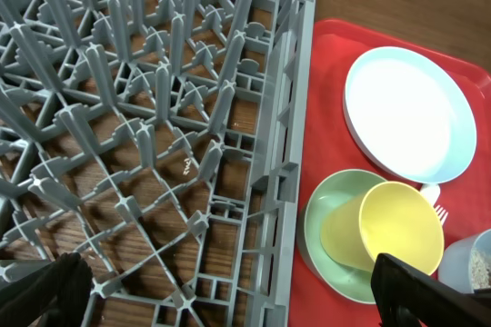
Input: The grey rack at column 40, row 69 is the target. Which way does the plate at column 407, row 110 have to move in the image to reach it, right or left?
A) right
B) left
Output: B) left
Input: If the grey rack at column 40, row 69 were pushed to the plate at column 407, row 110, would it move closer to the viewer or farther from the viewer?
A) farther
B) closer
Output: A) farther
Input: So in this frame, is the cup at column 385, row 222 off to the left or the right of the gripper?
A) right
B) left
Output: A) right
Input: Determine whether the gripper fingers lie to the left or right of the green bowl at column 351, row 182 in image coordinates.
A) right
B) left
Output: B) left
